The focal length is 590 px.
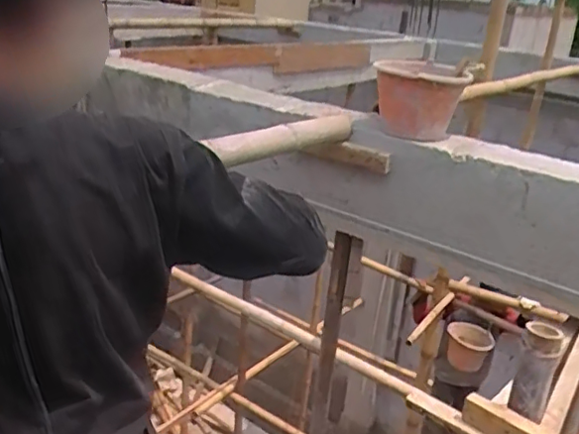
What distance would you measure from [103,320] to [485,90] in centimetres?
239.4

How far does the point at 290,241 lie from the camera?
0.77m

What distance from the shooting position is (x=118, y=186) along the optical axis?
1.992ft

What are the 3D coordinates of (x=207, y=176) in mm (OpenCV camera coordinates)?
(-96, -47, 685)

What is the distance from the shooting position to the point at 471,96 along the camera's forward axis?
257.6cm

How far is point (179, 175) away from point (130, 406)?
316mm

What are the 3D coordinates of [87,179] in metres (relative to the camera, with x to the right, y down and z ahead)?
(-0.199, -0.037, 0.578)

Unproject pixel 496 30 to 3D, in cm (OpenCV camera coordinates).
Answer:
(91.5, -82.7, 258.9)

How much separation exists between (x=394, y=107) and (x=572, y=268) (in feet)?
1.98

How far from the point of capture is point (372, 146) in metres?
1.69

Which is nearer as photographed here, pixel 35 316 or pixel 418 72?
pixel 35 316

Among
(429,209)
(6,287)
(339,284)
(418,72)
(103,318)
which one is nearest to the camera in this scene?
(6,287)

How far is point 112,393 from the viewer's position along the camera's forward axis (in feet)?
2.40

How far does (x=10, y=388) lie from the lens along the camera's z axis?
0.65 m

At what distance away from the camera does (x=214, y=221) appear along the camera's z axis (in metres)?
0.71

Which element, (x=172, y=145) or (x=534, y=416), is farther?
(x=534, y=416)

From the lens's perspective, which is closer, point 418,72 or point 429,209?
point 418,72

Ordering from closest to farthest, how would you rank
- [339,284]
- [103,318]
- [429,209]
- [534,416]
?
[103,318]
[534,416]
[429,209]
[339,284]

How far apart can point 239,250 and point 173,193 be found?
132mm

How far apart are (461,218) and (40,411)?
1232 millimetres

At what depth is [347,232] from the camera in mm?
1845

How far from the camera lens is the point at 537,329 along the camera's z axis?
1076mm

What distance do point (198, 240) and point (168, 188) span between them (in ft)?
0.30
